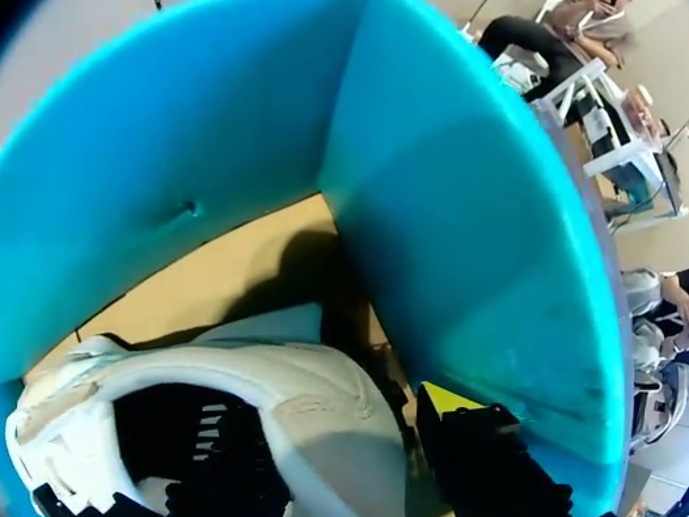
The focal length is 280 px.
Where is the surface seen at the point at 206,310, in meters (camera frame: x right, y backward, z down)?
(-0.082, -0.147, 0.029)

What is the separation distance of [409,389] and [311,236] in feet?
0.372

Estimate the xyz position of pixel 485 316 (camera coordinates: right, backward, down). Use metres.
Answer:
(0.036, -0.063, 0.014)

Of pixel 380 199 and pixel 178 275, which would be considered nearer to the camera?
pixel 380 199

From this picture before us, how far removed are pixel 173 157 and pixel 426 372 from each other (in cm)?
14.0

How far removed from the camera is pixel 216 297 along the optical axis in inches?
5.88

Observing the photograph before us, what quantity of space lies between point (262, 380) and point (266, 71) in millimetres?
83

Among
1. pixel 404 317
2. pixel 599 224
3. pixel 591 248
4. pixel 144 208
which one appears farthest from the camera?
pixel 599 224

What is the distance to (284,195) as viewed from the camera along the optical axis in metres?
0.150

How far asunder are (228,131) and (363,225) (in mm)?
68

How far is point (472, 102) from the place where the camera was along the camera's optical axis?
3.9cm

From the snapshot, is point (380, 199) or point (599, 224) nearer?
point (380, 199)

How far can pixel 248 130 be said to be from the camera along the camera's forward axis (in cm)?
8.3

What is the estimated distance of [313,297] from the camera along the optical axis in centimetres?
15.8

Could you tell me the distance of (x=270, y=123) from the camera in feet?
0.279

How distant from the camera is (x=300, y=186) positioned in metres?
0.148

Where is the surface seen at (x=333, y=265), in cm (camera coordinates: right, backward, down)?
(-0.7, -16.3, 0.4)

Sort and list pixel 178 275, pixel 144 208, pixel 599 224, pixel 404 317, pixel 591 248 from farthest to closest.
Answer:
pixel 599 224, pixel 178 275, pixel 404 317, pixel 144 208, pixel 591 248

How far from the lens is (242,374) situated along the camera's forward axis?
6.5 cm

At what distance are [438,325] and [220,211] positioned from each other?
4.42 inches

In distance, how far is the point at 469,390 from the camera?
0.286 ft

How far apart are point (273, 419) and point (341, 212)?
0.107 m
